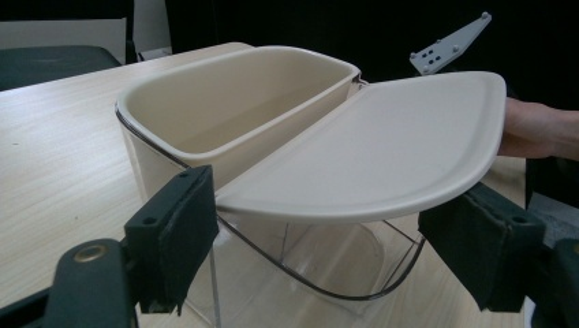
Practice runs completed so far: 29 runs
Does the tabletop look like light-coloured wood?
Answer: Yes, the tabletop has a pale wood look.
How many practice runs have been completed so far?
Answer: 29 runs
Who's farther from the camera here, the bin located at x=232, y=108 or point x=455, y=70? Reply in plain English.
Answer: Point x=455, y=70 is the farther one.
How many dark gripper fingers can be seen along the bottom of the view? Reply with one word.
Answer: Two
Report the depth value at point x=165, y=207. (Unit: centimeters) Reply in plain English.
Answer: That's 7 cm.
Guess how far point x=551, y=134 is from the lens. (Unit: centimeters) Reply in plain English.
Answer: Somewhere near 31 cm.
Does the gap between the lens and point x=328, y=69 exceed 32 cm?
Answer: Nope.
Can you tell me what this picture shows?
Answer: A cream container in a clear holder stands on a light wooden table, with a flat cream lid-like piece beside it, a hand at the right and two dark gripper fingers in front.
